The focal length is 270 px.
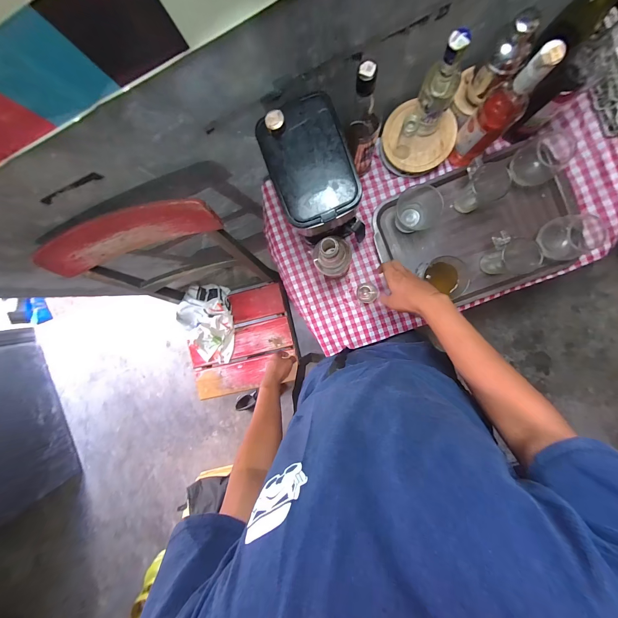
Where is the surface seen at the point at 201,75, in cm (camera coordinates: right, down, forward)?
(-15.0, -32.6, 37.3)

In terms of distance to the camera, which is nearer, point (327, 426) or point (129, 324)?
point (327, 426)

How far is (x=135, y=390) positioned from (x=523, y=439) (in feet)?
5.797

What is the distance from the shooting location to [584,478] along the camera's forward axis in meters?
0.236

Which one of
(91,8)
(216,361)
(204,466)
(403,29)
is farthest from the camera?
(204,466)

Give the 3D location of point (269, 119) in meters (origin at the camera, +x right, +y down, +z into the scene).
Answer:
(-0.061, -0.294, 0.416)

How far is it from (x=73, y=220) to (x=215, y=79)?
1.363ft

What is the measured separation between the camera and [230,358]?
1.016 metres

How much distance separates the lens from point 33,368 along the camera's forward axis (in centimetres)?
146.8

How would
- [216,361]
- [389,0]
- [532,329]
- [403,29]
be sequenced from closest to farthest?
[389,0] → [403,29] → [216,361] → [532,329]

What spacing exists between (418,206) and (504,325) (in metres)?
0.977

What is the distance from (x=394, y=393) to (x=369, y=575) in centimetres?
20.7

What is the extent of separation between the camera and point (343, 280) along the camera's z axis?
2.255ft

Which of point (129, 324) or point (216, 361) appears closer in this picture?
point (216, 361)

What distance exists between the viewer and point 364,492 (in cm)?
22.2

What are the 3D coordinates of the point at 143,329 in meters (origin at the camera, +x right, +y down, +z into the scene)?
(-0.954, 0.116, 1.544)

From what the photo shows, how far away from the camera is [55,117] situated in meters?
0.343

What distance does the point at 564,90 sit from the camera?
1.505 ft

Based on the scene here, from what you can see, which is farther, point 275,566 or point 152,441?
point 152,441

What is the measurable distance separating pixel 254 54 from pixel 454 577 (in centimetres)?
57.7

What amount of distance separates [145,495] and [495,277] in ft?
6.609

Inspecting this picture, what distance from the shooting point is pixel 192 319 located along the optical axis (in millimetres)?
993

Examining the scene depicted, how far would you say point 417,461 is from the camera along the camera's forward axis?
24.2 centimetres
